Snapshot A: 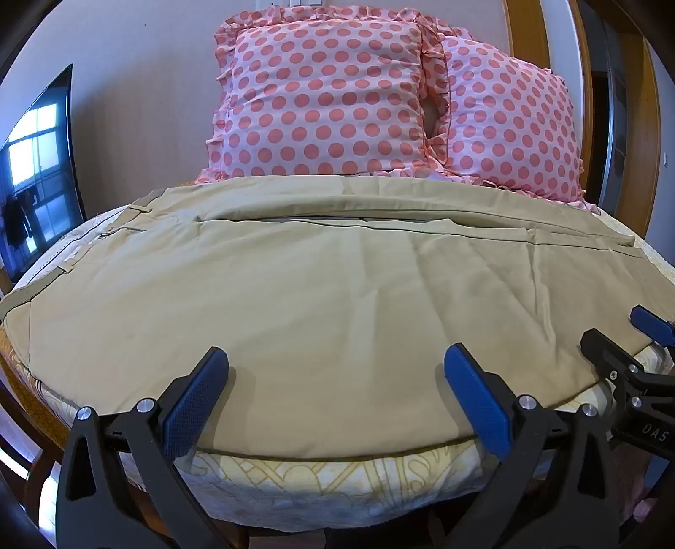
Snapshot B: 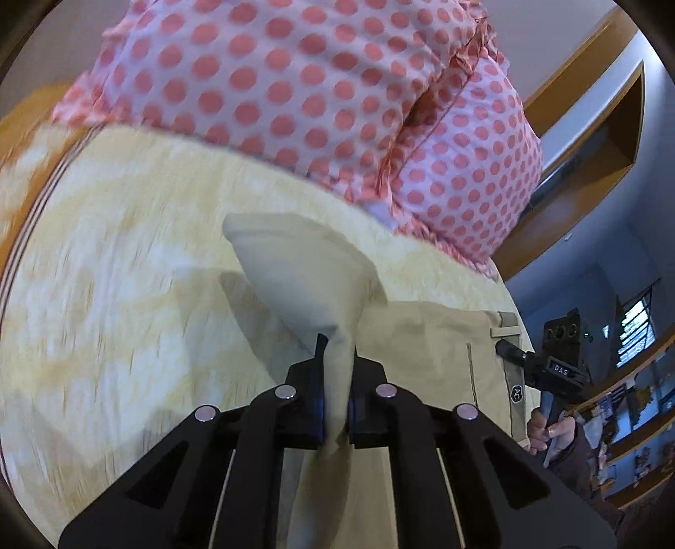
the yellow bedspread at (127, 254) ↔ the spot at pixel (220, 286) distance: 6.8cm
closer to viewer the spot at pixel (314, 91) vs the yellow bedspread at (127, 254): The yellow bedspread at (127, 254)
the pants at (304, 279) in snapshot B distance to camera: 12.7cm
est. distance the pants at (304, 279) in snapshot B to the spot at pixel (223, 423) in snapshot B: 7.8cm
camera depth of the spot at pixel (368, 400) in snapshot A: 8.9cm
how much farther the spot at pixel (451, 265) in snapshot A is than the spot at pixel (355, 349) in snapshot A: 5.7cm
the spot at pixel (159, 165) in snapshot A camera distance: 54.8cm
